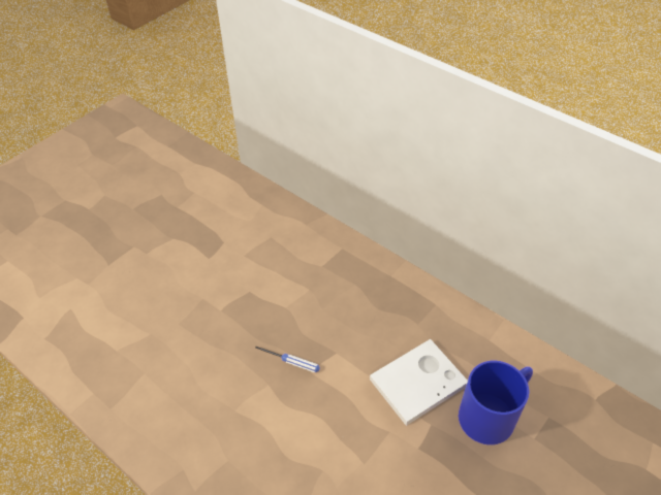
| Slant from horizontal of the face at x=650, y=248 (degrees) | 90 |
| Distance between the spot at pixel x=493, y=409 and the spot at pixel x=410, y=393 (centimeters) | 12 |
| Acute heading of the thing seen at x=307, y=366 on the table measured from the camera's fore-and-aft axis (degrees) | 67 |
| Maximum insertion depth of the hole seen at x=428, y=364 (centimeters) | 1 |
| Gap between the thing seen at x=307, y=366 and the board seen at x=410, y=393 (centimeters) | 8 |
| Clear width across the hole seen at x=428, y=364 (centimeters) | 3 |
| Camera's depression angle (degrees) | 49 |
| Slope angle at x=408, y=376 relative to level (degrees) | 0 |
